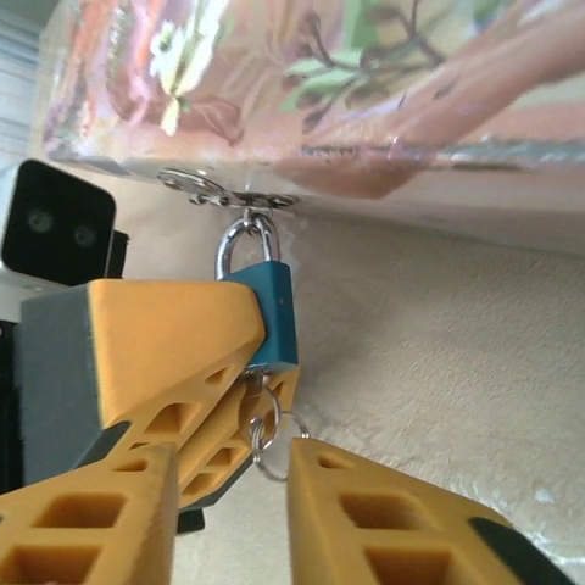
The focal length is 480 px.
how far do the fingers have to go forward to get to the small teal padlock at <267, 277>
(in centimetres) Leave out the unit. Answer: 2.9
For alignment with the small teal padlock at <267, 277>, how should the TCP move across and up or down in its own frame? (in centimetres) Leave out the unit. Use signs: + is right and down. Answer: (0.7, -2.7)
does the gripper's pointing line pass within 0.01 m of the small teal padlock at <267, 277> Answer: no
